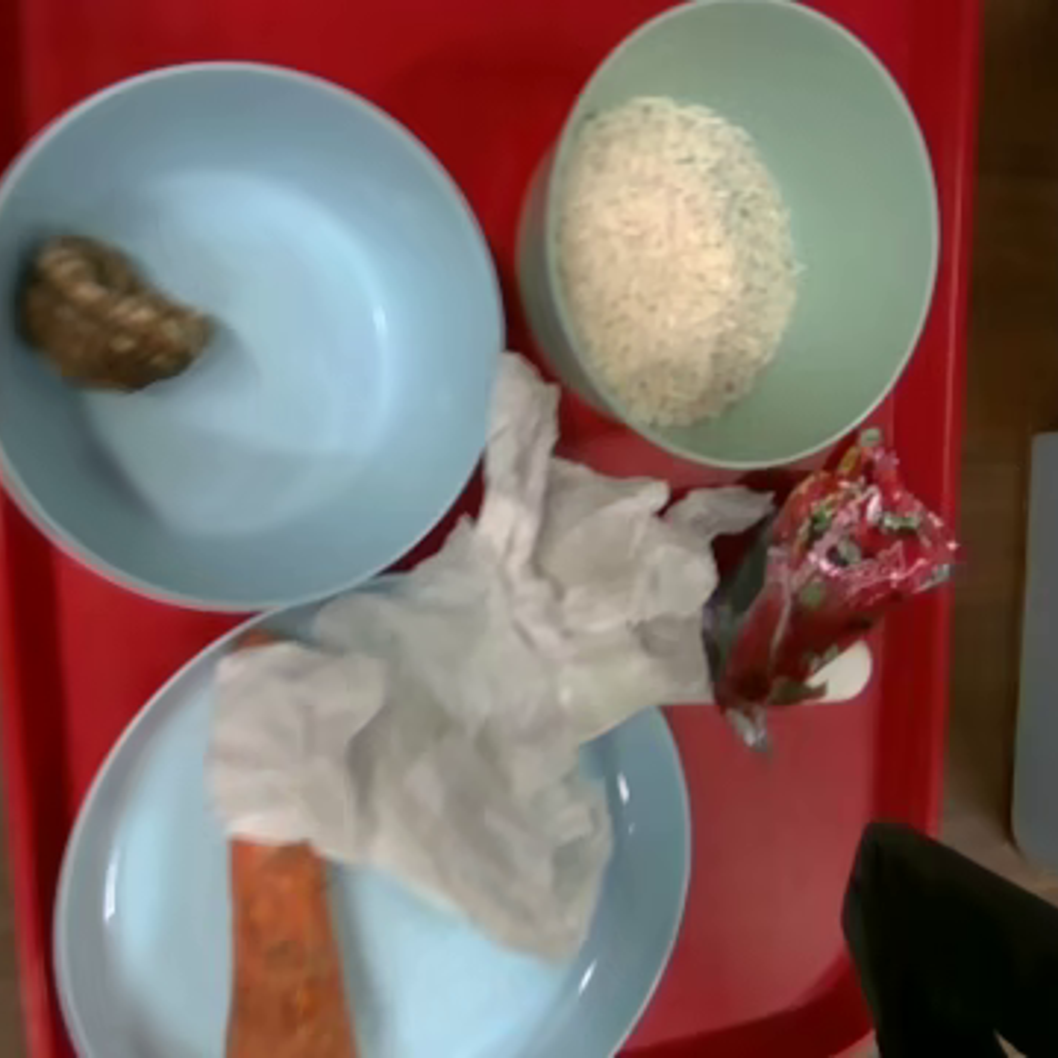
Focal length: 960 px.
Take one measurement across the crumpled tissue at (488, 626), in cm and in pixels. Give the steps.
Actual size ≈ 12.8 cm
Edge pixels: (369, 869), (568, 463)
Apparent size = sqrt((568 - 369)^2 + (869 - 463)^2) = 452 px
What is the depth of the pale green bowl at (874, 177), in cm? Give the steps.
Actual size ≈ 11.4 cm
Edge pixels: (562, 134), (921, 329)
Apparent size = sqrt((921 - 562)^2 + (329 - 134)^2) = 409 px
Depth = focal length * actual size / apparent size = 960 * 11.4 / 409 = 26.8 cm
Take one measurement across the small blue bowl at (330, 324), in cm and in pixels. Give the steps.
Actual size ≈ 12.0 cm
Edge pixels: (174, 604), (281, 68)
Apparent size = sqrt((281 - 174)^2 + (604 - 68)^2) = 547 px
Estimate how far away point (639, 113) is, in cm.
27.4
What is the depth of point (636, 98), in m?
0.27
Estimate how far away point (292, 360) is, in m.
0.26
